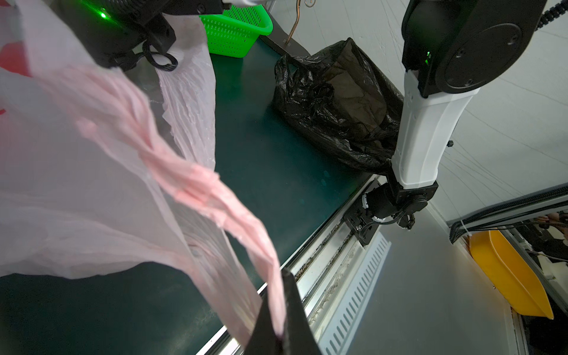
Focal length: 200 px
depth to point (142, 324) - 193mm.
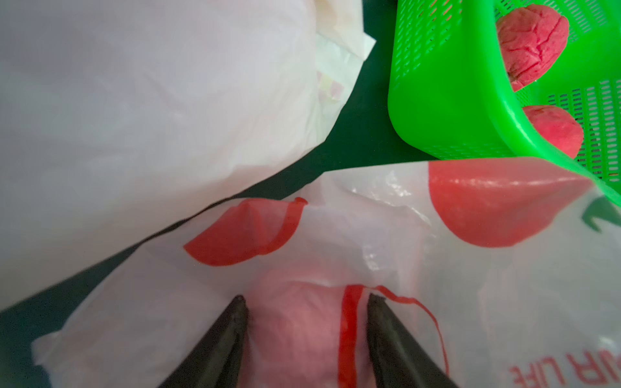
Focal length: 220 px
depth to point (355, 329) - 92mm.
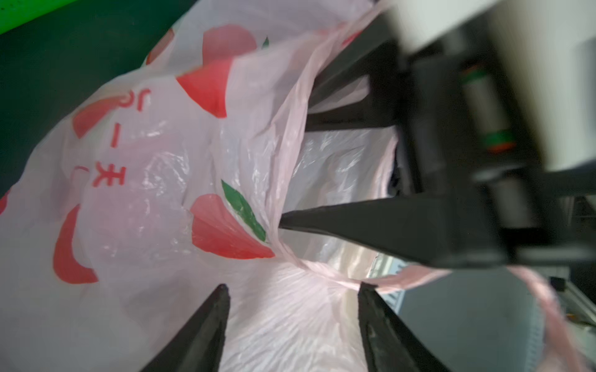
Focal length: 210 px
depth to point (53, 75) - 218mm.
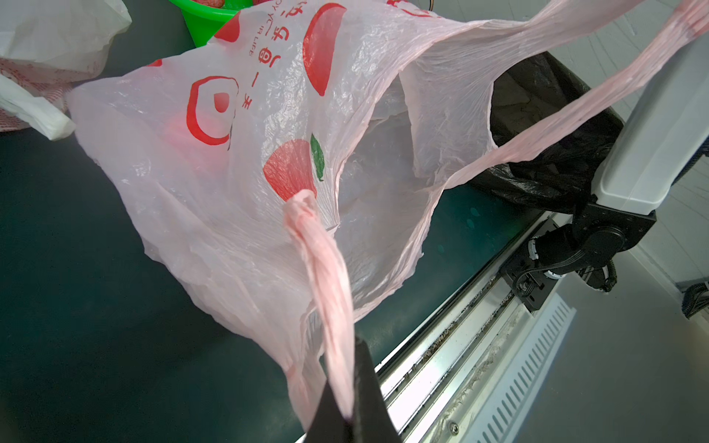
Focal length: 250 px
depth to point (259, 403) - 216mm.
